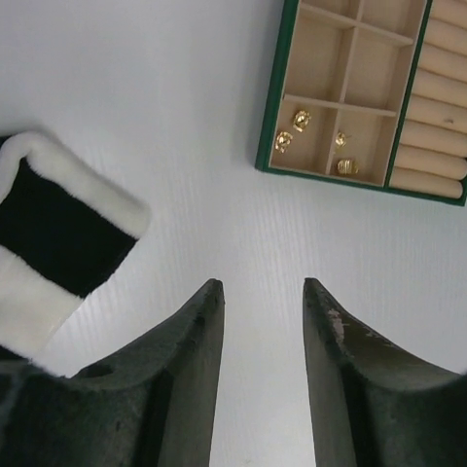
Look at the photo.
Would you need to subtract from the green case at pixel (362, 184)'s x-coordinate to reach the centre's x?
yes
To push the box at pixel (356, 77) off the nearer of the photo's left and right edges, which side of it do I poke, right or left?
left
